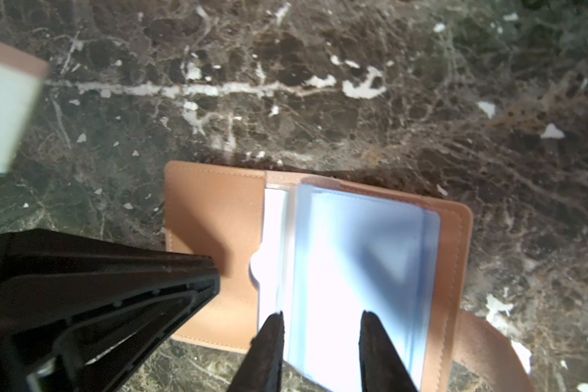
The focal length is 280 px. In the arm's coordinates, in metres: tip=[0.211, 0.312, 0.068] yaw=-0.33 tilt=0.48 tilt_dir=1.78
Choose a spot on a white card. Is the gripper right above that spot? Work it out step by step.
White card: at (270, 238)
Where the gripper would land: (344, 267)
Offset right in the image ≈ -0.042 m
Offset up in the image ≈ 0.010 m
Image right, in the arm's axes = (cos(yaw), sin(yaw)) = (cos(-0.33), sin(-0.33)) = (0.946, -0.324)
Image up, in the arm's axes = (-sin(yaw), cos(yaw)) = (0.324, 0.946)
Move = offset right · image right + offset up · image up = -0.042 · (0.946, -0.324) + 0.010 · (0.324, 0.946) = (-0.036, 0.023) m
New position = tip + move = (0.211, 0.312) + (-0.036, 0.023) = (0.175, 0.335) m
Length of the move = √((-0.036)² + 0.023²) = 0.043 m
Lined up (within 0.02 m)? 0.043 ≥ 0.02, so no
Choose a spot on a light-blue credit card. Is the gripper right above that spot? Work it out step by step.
Light-blue credit card: at (359, 255)
Where the gripper would land: (344, 267)
Offset right in the image ≈ 0.007 m
Offset up in the image ≈ 0.007 m
Image right, in the arm's axes = (cos(yaw), sin(yaw)) = (cos(-0.33), sin(-0.33)) = (0.946, -0.324)
Image up, in the arm's axes = (-sin(yaw), cos(yaw)) = (0.324, 0.946)
Move = offset right · image right + offset up · image up = 0.007 · (0.946, -0.324) + 0.007 · (0.324, 0.946) = (0.009, 0.004) m
New position = tip + move = (0.211, 0.312) + (0.009, 0.004) = (0.220, 0.316) m
Length of the move = √(0.009² + 0.004²) = 0.010 m
Lined up (within 0.02 m)? 0.010 < 0.02, so yes
